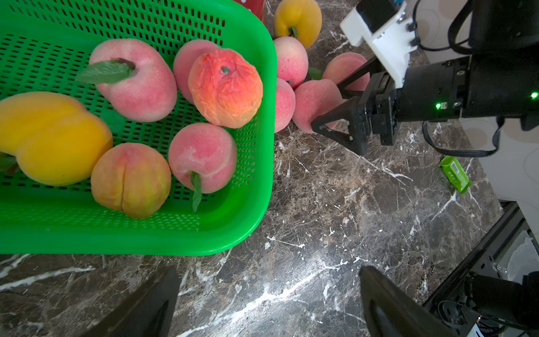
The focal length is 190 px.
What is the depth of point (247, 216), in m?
0.18
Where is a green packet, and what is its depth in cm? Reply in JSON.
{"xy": [452, 167], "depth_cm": 42.8}
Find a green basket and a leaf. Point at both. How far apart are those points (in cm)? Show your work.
Green basket: at (57, 47), depth ≈ 24.2 cm
Leaf: at (105, 72), depth ≈ 18.0 cm
Gap across the image ≈ 13.1 cm
Depth gap = 24.2 - 18.0 = 6.2 cm
Distance = √(gap across the image² + depth gap²) = √(13.1² + 6.2²) = 14.5 cm
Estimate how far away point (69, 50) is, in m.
0.24
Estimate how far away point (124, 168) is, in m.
0.17
